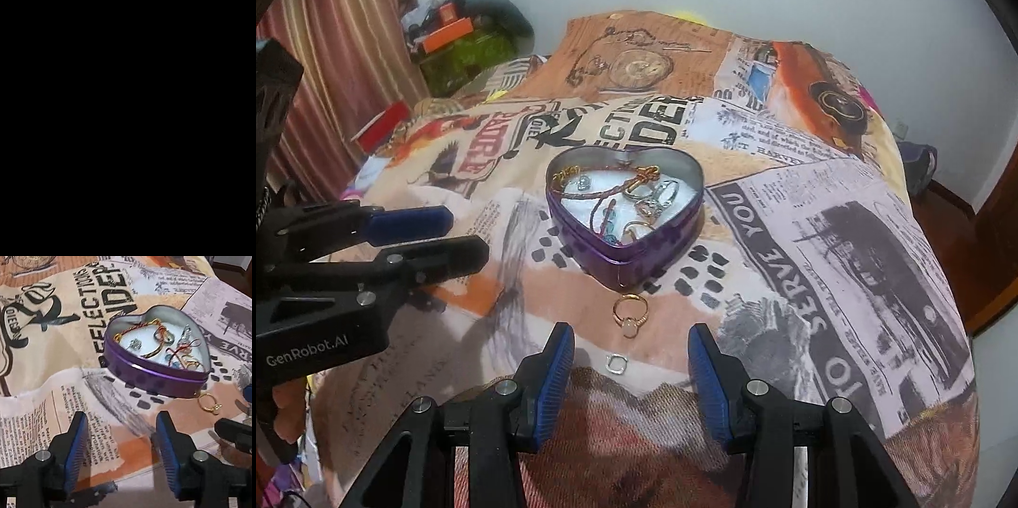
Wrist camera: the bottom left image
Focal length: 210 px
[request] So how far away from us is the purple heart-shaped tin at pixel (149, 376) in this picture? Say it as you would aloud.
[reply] one hundred sixty-five millimetres
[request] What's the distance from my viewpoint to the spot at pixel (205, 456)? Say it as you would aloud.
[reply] eighty millimetres
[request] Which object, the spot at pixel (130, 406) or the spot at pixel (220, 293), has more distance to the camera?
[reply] the spot at pixel (220, 293)
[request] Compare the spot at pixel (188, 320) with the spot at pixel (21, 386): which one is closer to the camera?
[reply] the spot at pixel (21, 386)
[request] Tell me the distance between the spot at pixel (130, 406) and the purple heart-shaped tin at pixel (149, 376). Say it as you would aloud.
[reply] twenty-nine millimetres
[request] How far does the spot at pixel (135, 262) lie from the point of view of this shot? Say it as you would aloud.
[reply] four hundred seventeen millimetres
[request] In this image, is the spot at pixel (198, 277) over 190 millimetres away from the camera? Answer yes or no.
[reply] yes
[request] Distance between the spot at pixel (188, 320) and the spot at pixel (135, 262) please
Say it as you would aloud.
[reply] three hundred two millimetres
